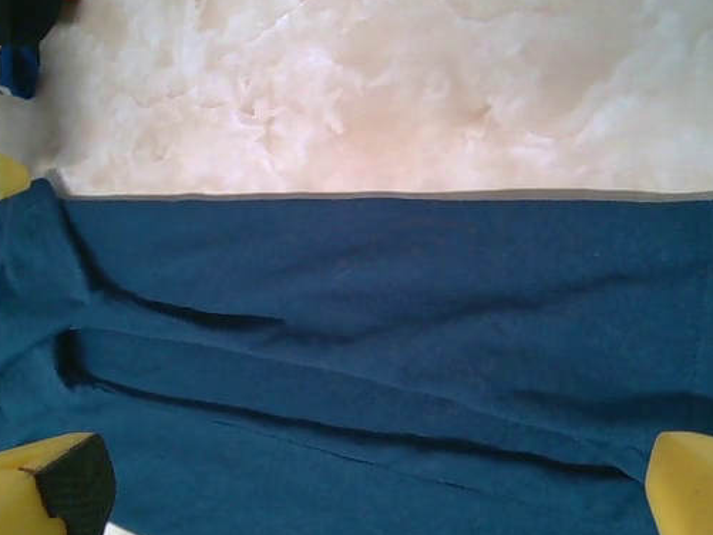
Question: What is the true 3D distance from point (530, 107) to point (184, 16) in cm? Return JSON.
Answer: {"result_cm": 26.4}

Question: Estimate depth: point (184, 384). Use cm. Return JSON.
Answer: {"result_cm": 35.8}

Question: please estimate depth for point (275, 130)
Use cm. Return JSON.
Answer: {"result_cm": 33.7}

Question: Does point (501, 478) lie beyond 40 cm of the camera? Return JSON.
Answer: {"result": false}

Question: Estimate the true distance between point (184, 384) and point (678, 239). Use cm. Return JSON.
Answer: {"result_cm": 28.8}

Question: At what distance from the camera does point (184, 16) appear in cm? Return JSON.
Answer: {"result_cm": 39.0}

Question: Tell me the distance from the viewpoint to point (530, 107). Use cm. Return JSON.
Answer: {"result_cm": 25.2}

